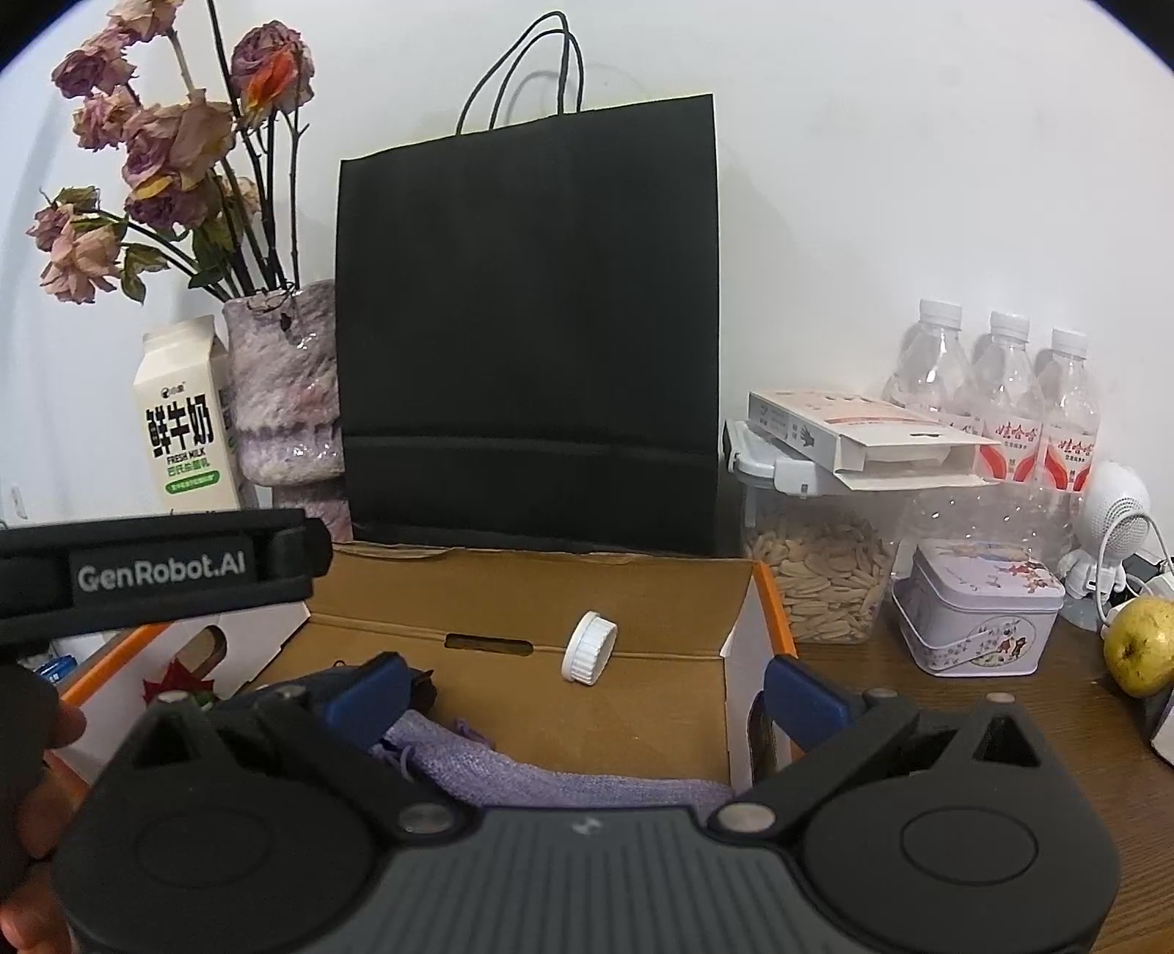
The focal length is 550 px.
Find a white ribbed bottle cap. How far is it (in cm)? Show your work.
Location: (588, 650)
Edges: (575, 681), (602, 617)
Size in the image = √((602 − 575)² + (681 − 617)²) = 69 px
Real size ≈ 3.8 cm
Distance = focal length × real size ÷ size in the image = 550 × 3.8 ÷ 69 = 30.3 cm
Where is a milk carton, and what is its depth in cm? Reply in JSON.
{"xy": [181, 382], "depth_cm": 31.7}
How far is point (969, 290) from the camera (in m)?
0.305
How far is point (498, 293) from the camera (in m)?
0.289
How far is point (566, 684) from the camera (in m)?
0.306
